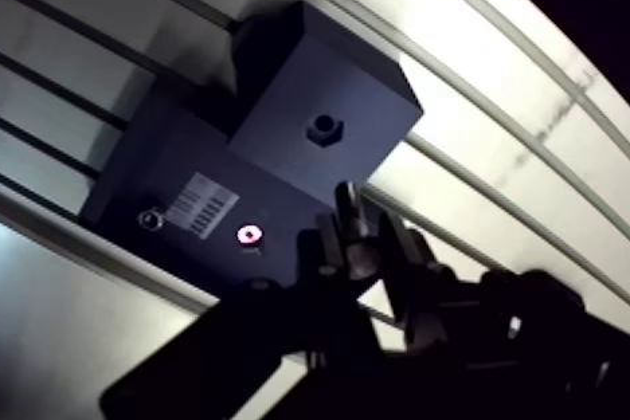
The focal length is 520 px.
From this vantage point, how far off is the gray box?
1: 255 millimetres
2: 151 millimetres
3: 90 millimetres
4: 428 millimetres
1
